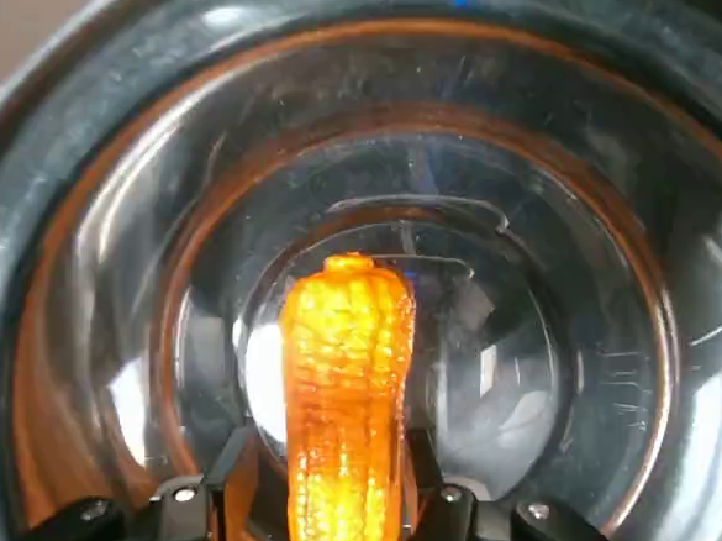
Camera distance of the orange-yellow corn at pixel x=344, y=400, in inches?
Roughly 5.7 in from the viewpoint.
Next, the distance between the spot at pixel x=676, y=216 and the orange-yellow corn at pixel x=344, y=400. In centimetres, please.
approx 14.3 cm
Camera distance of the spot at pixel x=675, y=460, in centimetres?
About 17.8 cm from the camera.
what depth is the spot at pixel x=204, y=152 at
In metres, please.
Its depth is about 0.179 m.
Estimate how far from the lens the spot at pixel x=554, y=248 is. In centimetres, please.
About 20.9 cm.
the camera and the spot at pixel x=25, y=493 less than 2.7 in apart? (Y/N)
N
